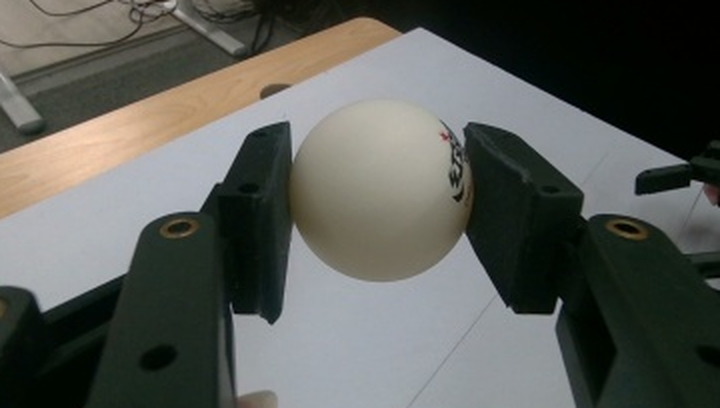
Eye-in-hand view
**Question:** From the camera's point of view, is the white ball at (381, 191) or point (91, 69) farther away?
**Answer:** I'd go with point (91, 69).

**Question:** Which is further off, point (633, 299) or point (497, 349)?
**Answer:** Looks like point (497, 349).

**Question:** Depth to point (665, 209), please. Roughly is fine.
**Answer:** The depth is 433 mm.

**Question:** Give me the depth of point (385, 55). Roughly is fine.
**Answer:** I'd say 559 mm.

**Question:** Depth-wise, point (661, 183) or point (141, 103): which comes first?
**Answer:** Looks like point (661, 183).

**Question:** Find the distance between point (141, 103) and point (91, 69). Roughly is fine.
**Answer:** Somewhere around 1430 mm.

